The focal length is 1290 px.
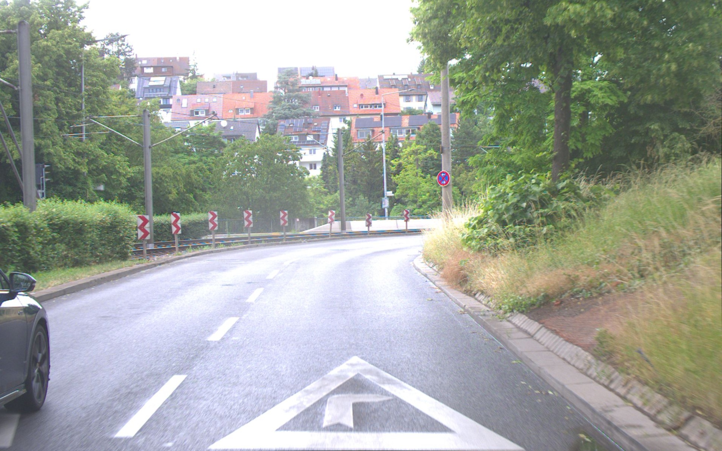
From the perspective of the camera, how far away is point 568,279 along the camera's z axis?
15381 millimetres

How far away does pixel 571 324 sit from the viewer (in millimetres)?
13927

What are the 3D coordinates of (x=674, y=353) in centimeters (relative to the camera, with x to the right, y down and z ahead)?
(234, 98, 954)

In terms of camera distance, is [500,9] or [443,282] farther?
[443,282]

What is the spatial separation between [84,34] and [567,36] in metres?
55.3

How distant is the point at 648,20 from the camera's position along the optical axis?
19.5 metres

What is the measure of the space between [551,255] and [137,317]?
20.0ft

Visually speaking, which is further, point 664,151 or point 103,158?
point 103,158

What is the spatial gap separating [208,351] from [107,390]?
309 centimetres

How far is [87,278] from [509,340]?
12696mm

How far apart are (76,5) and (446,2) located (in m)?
57.5

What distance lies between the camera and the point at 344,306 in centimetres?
2028

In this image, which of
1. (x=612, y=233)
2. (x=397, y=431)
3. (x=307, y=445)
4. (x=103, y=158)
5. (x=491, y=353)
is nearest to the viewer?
(x=307, y=445)

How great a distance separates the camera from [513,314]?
16.3 metres

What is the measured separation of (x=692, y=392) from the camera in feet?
27.7

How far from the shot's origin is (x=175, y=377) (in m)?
11.8

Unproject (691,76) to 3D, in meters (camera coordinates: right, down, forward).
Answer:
(5.07, -2.19, 19.64)

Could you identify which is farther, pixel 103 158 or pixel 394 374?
pixel 103 158

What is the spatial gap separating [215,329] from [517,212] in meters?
6.24

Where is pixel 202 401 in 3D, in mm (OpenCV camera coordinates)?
(-1262, 1450, 10425)

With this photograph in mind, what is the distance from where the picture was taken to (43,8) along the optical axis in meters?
69.7

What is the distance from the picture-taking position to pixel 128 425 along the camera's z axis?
9.34 m

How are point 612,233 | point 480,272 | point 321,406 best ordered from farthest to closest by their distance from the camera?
point 480,272 → point 612,233 → point 321,406
